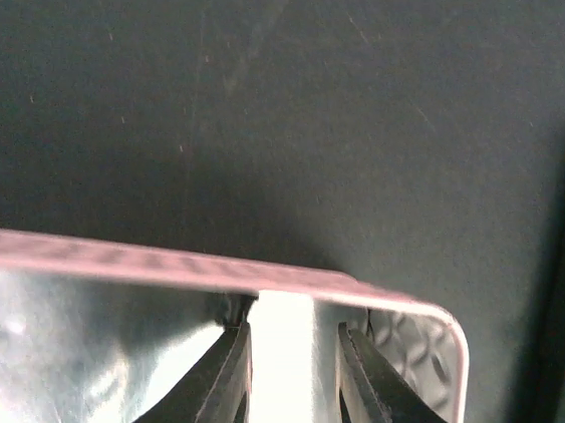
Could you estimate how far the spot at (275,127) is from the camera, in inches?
approximately 5.1 in
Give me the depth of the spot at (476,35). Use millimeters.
approximately 157 mm
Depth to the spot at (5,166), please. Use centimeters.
approximately 10.5 cm
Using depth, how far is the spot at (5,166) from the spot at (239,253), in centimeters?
approximately 6.8 cm
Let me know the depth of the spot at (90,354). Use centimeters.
approximately 11.1 cm
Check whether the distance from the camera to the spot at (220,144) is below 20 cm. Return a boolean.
true
